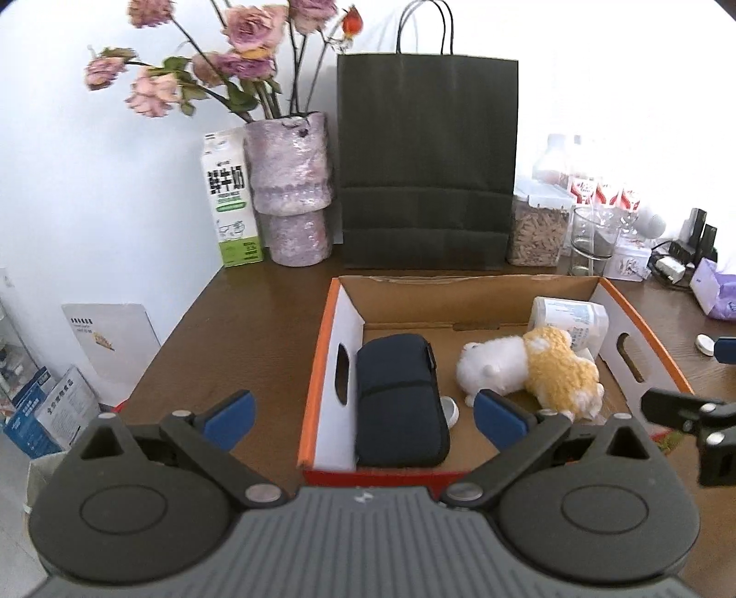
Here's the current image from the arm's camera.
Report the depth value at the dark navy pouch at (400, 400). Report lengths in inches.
The camera is separated from the dark navy pouch at (400, 400) by 10.8 inches.

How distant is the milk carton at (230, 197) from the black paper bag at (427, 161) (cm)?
The distance separating the black paper bag at (427, 161) and the milk carton at (230, 197) is roughly 31.3 centimetres.

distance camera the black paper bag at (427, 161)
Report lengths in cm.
The depth of the black paper bag at (427, 161) is 44.6 centimetres.

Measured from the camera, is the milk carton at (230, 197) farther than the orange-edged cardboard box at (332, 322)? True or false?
True

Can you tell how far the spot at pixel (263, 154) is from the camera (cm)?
The spot at pixel (263, 154) is at a depth of 44.3 centimetres.

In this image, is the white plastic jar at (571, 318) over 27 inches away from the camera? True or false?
False

